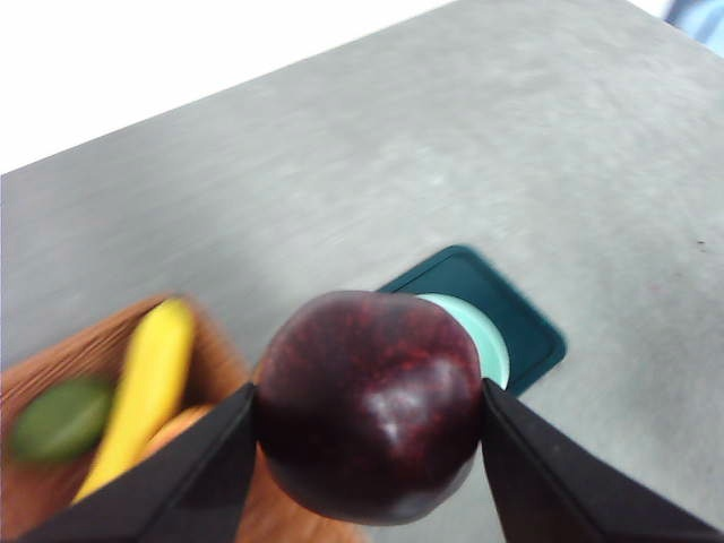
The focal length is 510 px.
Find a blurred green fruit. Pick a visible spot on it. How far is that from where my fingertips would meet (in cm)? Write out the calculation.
Where the fingertips would meet: at (374, 395), depth ≈ 12.3 cm
Blurred green fruit: at (62, 417), depth ≈ 37.3 cm
Forward = object depth - fingertip depth = 37.3 - 12.3 = 25.0 cm
Right of the fingertips ≈ -22.3 cm
Down from the fingertips ≈ 7.6 cm
Distance = sqrt(forward^2 + right^2 + down^2) = sqrt(25.0^2 + (-22.3)^2 + 7.6^2) = 34.4 cm
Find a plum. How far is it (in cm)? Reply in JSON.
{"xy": [371, 421], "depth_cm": 9.9}
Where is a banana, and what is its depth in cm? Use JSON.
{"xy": [146, 385], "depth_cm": 38.5}
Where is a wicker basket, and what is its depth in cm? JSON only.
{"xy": [45, 385], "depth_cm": 39.5}
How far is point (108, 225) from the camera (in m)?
0.547
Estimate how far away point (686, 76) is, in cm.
78.1
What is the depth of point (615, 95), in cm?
74.0
